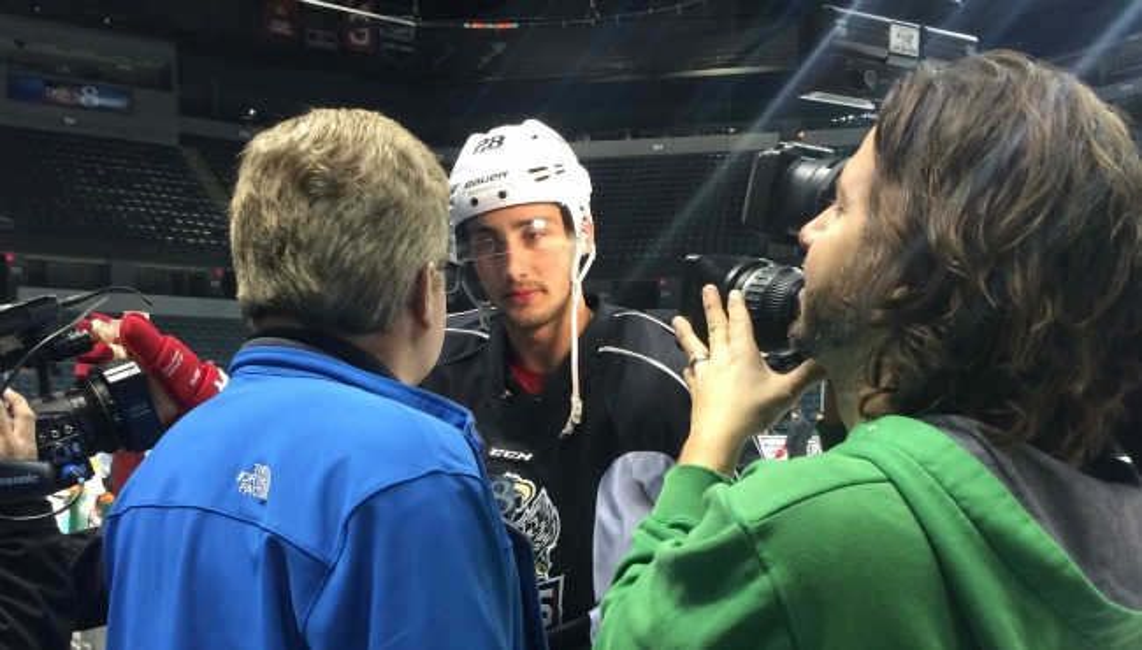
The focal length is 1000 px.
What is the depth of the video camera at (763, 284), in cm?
117.8
